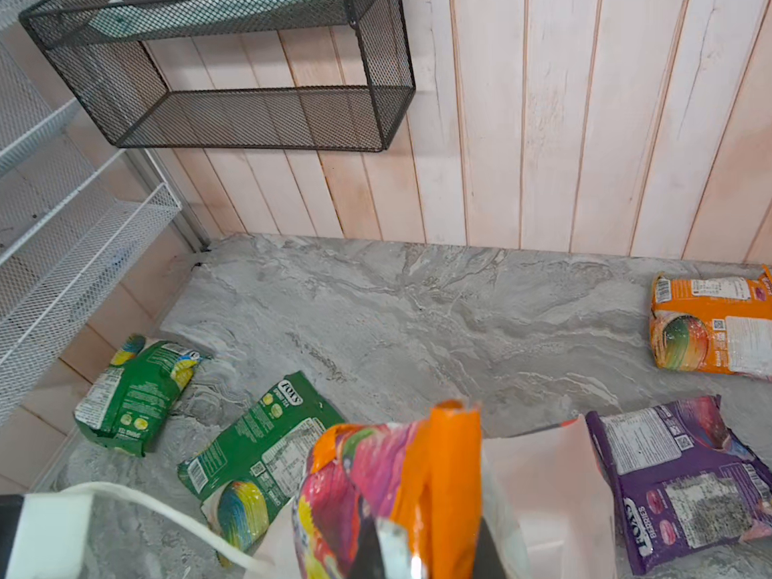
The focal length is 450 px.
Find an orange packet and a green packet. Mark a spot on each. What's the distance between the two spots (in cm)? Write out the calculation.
Orange packet: at (722, 327), depth ~ 49.2 cm
Green packet: at (120, 414), depth ~ 55.1 cm
Offset in the image plane ~ 70.7 cm
Depth offset = 55.1 - 49.2 = 5.9 cm
Distance = sqrt(offset in the image plane**2 + depth offset**2) = sqrt(70.7**2 + 5.9**2) = 70.9 cm
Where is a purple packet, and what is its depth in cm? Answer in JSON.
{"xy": [691, 484], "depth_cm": 40.3}
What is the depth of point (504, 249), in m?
0.66
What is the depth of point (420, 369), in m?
0.56
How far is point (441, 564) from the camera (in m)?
0.07
